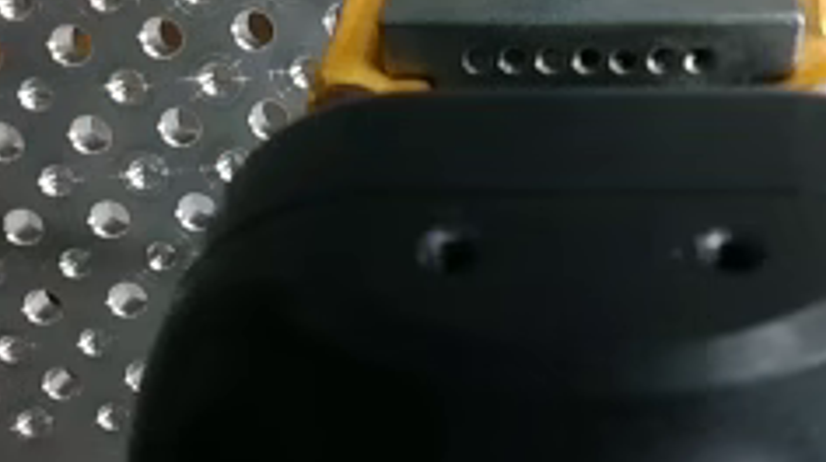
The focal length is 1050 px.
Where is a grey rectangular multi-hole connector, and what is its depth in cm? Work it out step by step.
Location: (673, 8)
Opposite edges: (386, 6), (795, 2)
Size in the image = sqrt((795 - 386)**2 + (6 - 2)**2) = 409 px
True size ~ 4.7 cm
Depth = focal length * true size / size in the image = 1050 * 4.7 / 409 = 12.1 cm
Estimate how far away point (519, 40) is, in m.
0.119
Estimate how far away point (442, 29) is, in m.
0.119
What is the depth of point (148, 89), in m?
0.234
